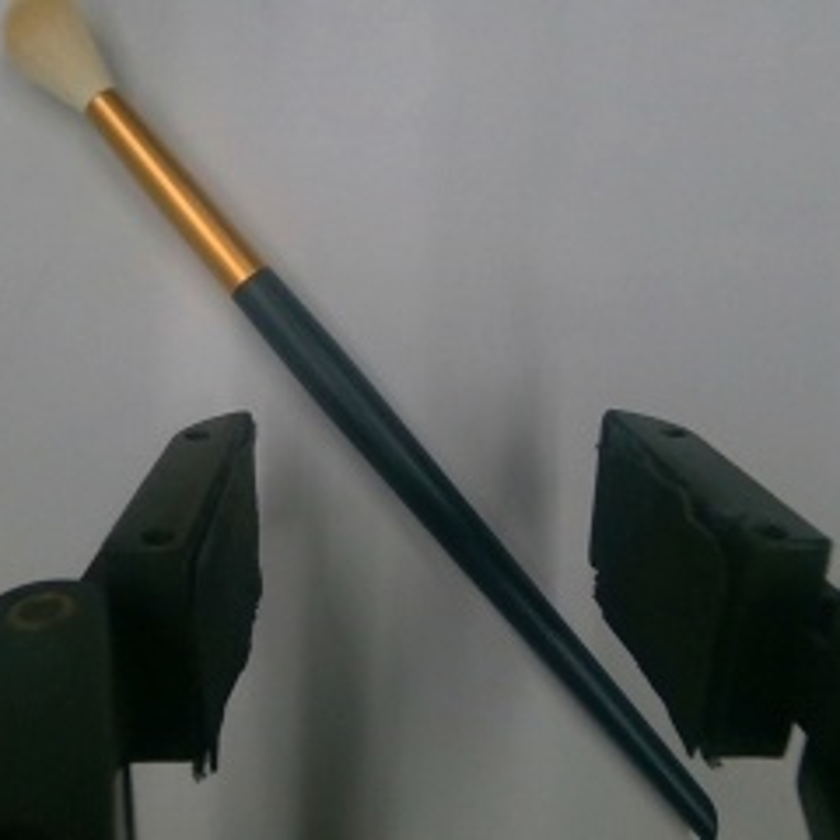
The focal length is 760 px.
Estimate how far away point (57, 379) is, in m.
0.117
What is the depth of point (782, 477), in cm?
11.9
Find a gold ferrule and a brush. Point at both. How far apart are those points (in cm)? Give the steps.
Gold ferrule: pixel (208, 232), depth ≈ 11.2 cm
Brush: pixel (47, 40), depth ≈ 11.1 cm
Offset across the image ≈ 3.7 cm
Depth offset = 11.2 - 11.1 = 0.1 cm
Straight-line distance = sqrt(offset across the image^2 + depth offset^2) = sqrt(3.7^2 + 0.1^2) = 3.7 cm
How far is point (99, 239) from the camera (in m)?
0.117
